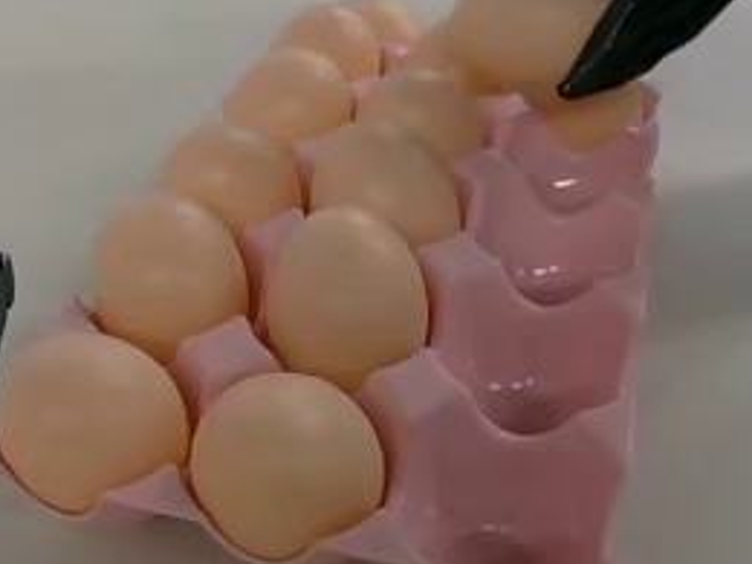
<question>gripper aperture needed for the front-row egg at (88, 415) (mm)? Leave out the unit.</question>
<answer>37</answer>
